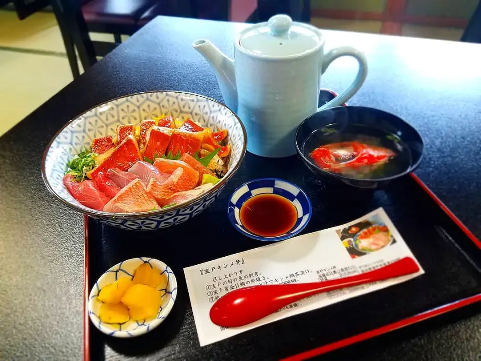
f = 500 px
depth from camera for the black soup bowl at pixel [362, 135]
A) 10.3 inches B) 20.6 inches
B
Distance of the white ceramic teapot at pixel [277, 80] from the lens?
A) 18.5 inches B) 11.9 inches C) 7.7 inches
A
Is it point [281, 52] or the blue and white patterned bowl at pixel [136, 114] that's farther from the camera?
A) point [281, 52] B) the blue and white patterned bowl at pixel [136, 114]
B
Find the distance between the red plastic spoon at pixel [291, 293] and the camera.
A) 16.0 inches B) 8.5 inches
A
